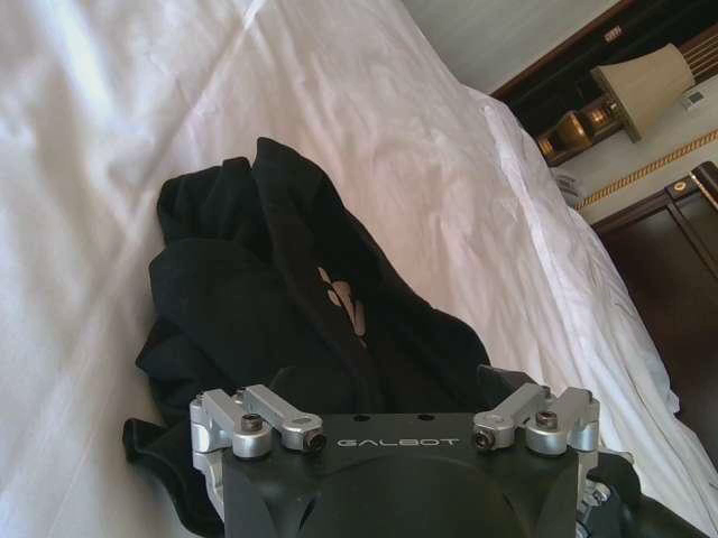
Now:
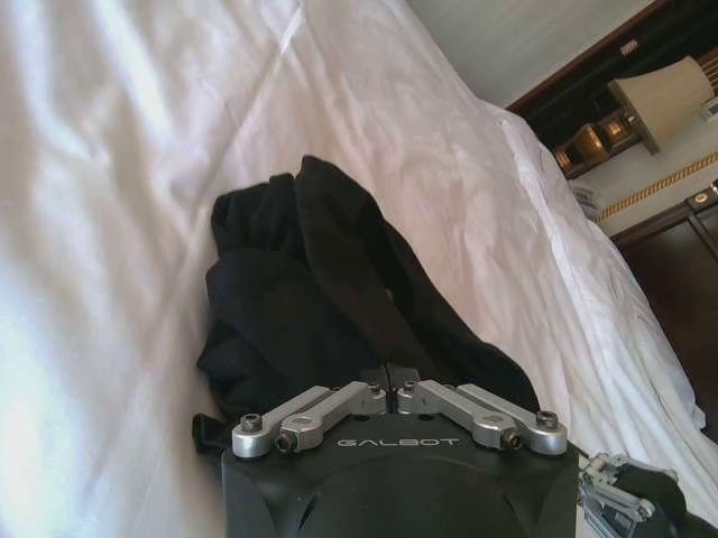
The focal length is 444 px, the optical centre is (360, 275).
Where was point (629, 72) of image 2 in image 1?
[613, 59]
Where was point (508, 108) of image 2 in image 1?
[492, 94]
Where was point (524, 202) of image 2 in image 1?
[504, 189]
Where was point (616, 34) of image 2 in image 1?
[600, 20]
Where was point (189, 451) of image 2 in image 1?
[117, 458]
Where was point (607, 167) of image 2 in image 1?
[590, 155]
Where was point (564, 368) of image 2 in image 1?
[541, 357]
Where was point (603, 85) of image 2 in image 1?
[586, 72]
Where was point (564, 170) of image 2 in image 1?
[547, 158]
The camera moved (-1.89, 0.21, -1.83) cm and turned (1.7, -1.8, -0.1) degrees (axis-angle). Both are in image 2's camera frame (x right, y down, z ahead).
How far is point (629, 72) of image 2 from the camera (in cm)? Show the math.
Match in image 1: (613, 59)
Lens distortion: small
With the camera's turn undone = (613, 59) rotated by (-1.7, 1.8, 0.1) degrees = (628, 72)
Parallax in x = 628 - 629 = -1 px, too small to triangulate
Depth ≈ 304.8 cm
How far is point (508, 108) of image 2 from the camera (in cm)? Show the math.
Match in image 1: (492, 94)
Lens distortion: small
With the camera's turn undone = (492, 94) rotated by (-1.7, 1.8, 0.1) degrees = (506, 108)
Parallax in x = 506 - 508 = -2 px, too small to triangulate
Depth ≈ 346.3 cm
